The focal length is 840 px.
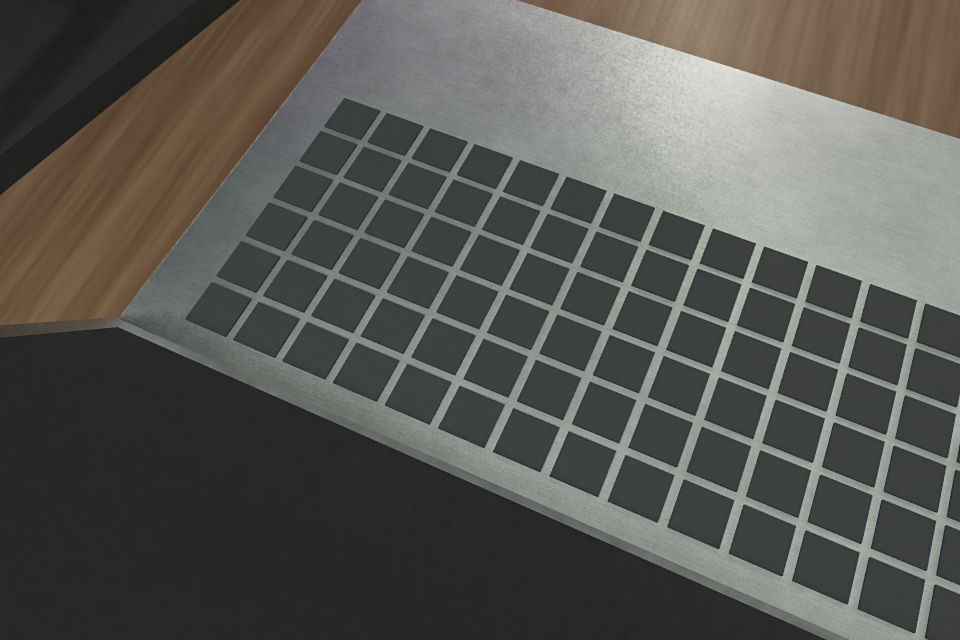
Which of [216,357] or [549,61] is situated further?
[549,61]

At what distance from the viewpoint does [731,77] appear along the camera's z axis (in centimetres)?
34.2

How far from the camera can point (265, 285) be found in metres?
0.291

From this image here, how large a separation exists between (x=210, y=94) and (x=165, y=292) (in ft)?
0.345

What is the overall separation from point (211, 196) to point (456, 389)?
122 mm

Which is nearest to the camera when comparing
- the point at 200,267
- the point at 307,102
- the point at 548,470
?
the point at 548,470

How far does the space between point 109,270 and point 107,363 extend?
84 millimetres

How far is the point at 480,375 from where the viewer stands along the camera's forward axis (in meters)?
0.274

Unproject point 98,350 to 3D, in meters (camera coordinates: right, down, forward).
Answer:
(-0.111, 0.009, 0.244)

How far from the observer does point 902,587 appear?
24.2 cm

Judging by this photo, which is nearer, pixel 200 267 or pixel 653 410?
pixel 653 410

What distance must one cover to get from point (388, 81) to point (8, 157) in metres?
0.148

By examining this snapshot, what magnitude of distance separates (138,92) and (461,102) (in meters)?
0.137

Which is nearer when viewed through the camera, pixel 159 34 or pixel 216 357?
pixel 216 357

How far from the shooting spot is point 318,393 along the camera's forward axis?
0.890 feet

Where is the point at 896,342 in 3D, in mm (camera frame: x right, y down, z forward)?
(140, 8, 281)

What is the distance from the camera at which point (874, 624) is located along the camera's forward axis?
238 millimetres

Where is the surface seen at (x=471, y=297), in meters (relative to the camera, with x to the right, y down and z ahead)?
(-0.003, -0.008, 0.288)

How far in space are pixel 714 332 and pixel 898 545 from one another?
84mm

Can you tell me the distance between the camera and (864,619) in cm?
23.8

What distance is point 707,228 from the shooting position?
305 mm

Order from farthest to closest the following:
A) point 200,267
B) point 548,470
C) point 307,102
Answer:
point 307,102, point 200,267, point 548,470

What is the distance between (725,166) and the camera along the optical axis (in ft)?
1.047
